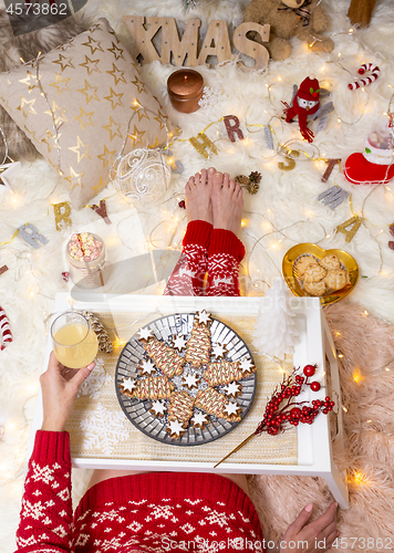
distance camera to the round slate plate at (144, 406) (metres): 1.24
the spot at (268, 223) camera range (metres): 1.62
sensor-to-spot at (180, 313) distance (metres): 1.30
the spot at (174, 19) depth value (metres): 1.75
